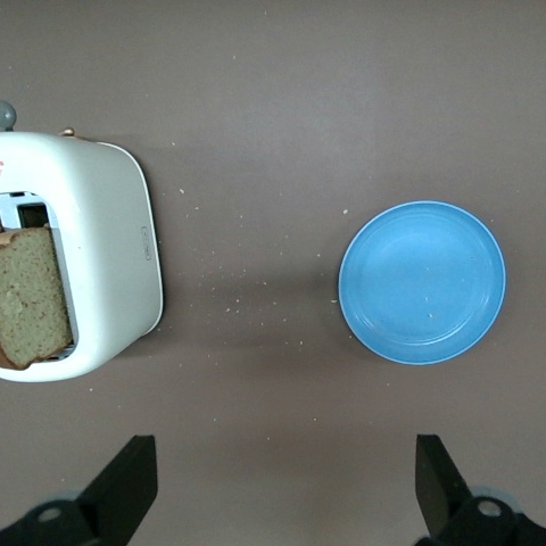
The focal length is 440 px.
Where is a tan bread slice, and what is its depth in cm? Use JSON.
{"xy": [11, 292], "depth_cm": 33.7}
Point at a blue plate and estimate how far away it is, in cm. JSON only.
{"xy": [421, 273], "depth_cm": 53.9}
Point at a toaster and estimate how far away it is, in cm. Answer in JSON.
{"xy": [80, 187], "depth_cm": 37.8}
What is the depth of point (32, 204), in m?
0.374
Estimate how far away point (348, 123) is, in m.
0.510
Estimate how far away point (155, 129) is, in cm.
51.1
